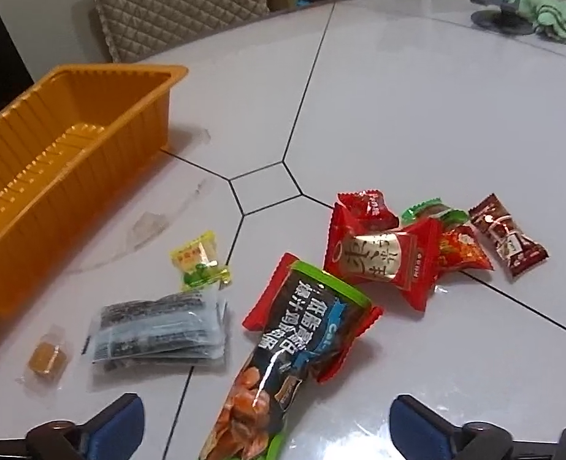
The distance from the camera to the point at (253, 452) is nineteen centimetres.
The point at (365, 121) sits thirty-nine centimetres from the camera.
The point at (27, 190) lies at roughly forty-one centimetres from the camera.
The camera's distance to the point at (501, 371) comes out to twenty-one centimetres.
